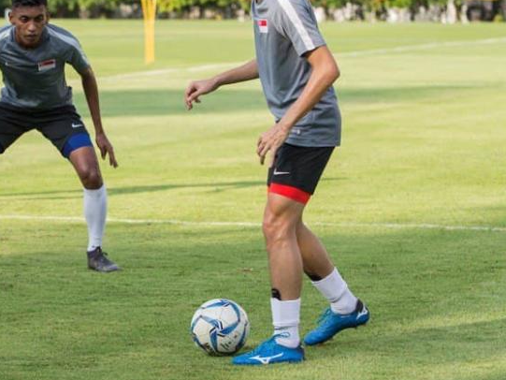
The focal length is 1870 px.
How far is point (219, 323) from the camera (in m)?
8.922
